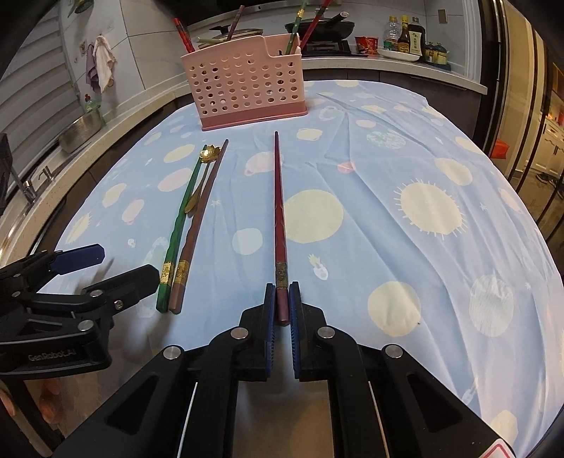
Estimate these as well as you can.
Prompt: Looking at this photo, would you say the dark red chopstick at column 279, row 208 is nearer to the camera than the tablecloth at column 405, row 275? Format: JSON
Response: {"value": false}

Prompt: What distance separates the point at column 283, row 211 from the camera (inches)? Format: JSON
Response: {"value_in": 6.7}

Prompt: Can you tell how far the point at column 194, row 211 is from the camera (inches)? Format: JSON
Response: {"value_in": 7.3}

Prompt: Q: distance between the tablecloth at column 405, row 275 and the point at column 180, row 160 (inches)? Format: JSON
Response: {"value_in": 11.5}

